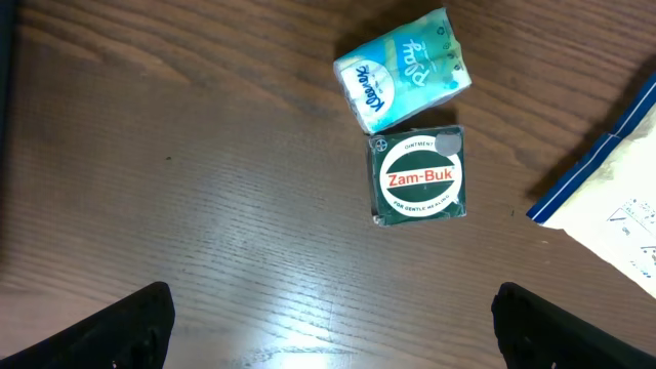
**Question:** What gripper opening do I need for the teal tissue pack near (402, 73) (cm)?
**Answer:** 5.0 centimeters

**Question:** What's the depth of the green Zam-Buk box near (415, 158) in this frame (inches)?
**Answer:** 8.7 inches

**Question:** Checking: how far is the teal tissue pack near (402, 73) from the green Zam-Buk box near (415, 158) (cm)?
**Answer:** 5.5 centimeters

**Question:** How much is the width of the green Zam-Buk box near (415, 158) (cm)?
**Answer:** 6.3 centimeters

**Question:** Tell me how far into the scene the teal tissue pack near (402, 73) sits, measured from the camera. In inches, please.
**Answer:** 8.0 inches

